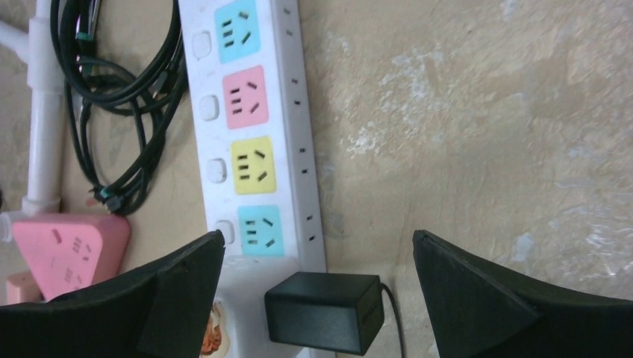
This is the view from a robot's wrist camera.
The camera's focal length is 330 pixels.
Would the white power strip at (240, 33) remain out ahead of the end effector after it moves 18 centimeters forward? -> Nope
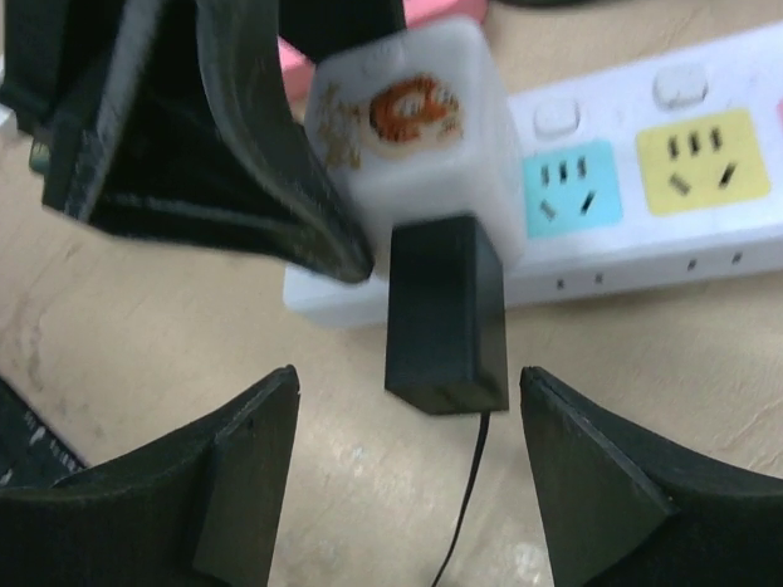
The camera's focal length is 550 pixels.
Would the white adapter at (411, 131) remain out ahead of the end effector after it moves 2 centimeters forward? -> Yep
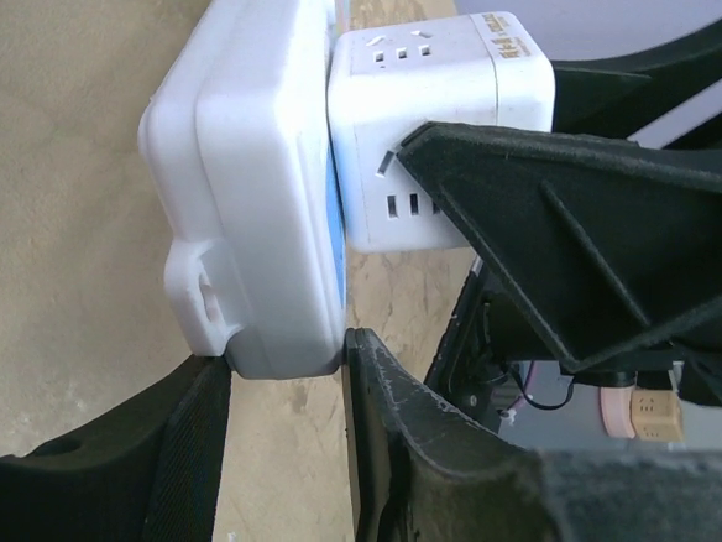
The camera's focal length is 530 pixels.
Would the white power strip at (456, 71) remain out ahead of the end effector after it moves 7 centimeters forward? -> Nope
